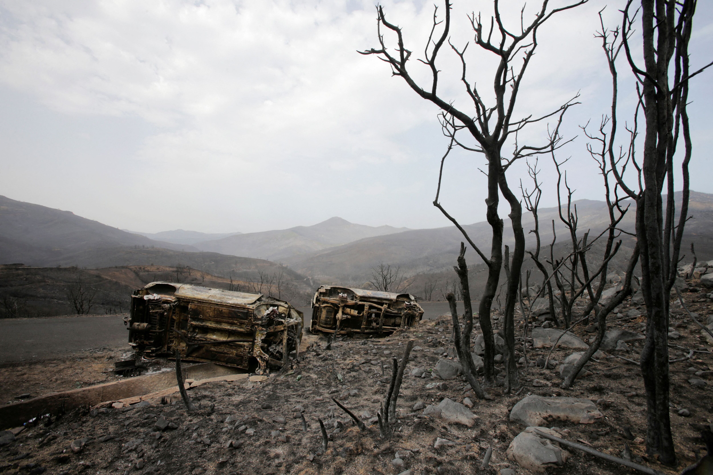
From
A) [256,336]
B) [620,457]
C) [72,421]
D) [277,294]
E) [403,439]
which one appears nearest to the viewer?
[620,457]

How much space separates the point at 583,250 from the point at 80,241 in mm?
89856

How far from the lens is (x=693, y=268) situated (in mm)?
7453

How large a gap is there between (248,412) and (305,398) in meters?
0.83

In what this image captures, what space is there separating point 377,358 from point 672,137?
5.38 metres

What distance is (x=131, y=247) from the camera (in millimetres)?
59000

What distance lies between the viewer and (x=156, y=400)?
4176mm

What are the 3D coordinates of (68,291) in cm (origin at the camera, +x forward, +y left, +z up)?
(2077, 1892, -355)

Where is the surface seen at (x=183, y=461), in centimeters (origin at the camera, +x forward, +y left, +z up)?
(292, 159, -207)

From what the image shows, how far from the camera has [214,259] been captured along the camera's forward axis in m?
55.5

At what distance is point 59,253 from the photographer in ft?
181

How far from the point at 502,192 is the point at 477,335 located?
14.9 ft

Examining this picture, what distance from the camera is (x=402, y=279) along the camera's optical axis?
3588 centimetres

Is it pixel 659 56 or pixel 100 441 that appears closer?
pixel 659 56

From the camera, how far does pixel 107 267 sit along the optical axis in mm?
32906

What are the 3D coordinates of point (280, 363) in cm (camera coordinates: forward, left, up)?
(583, 140, -233)

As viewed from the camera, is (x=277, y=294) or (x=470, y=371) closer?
(x=470, y=371)

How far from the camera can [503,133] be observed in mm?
3643

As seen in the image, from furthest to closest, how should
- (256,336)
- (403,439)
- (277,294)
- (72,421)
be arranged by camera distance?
(277,294) > (256,336) > (72,421) > (403,439)

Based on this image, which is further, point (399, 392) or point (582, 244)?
point (582, 244)

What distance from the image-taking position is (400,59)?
10.6 feet

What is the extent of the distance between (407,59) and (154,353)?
23.6 ft

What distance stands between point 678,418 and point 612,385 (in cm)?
87
